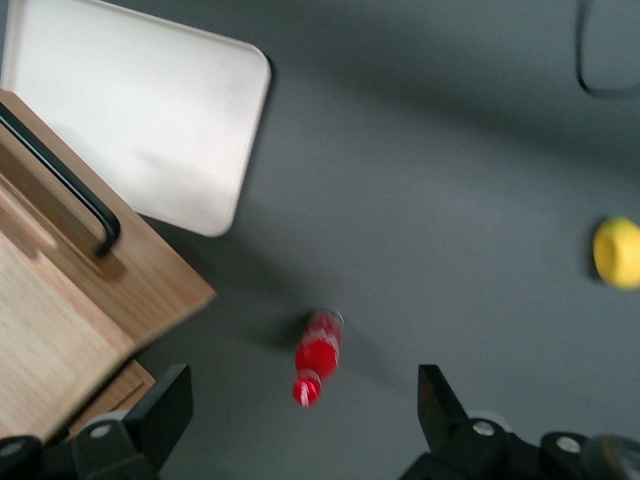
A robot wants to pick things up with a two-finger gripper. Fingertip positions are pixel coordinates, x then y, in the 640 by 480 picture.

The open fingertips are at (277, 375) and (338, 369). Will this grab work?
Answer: Yes

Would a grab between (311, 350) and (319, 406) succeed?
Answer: Yes

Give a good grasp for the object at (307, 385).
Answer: [[289, 358], [335, 393]]

